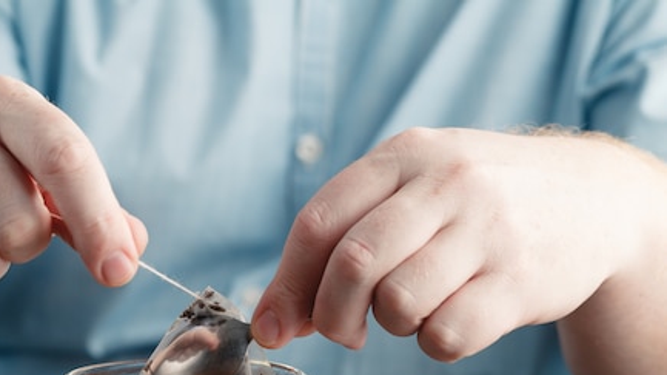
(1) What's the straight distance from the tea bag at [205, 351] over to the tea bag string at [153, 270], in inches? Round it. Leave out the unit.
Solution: 2
